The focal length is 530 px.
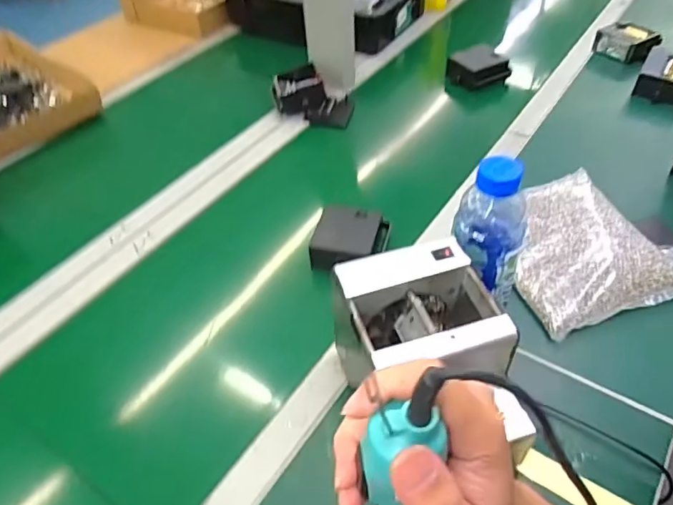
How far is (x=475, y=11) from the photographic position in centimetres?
157.6

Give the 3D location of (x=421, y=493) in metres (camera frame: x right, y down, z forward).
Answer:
(0.036, 0.103, 0.227)

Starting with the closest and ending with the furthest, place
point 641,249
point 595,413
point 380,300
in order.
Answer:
point 380,300
point 595,413
point 641,249

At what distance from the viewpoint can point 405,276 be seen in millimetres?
481

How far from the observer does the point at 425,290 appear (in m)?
0.496

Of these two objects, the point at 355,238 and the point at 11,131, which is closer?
the point at 355,238

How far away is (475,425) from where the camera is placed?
0.257 m

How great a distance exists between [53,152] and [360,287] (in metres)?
0.727

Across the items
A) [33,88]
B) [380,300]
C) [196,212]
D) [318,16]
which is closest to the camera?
[380,300]

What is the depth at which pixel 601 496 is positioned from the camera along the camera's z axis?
1.560 ft

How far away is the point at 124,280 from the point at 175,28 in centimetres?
83.6

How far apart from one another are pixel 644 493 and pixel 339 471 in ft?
1.179

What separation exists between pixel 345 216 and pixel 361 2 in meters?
0.549

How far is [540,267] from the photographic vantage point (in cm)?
64.5

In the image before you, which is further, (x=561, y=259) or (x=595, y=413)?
(x=561, y=259)

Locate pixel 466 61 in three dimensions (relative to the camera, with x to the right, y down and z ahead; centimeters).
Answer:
(24.5, -35.9, 100.5)

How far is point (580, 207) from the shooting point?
68.2 centimetres

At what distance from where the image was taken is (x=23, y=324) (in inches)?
25.77

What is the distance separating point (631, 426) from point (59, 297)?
681mm

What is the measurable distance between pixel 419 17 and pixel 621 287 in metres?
0.835

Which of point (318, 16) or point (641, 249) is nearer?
point (641, 249)

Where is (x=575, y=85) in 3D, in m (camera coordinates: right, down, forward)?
(0.465, -0.325, 1.040)

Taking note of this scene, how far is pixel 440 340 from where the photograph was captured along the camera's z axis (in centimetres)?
43.2
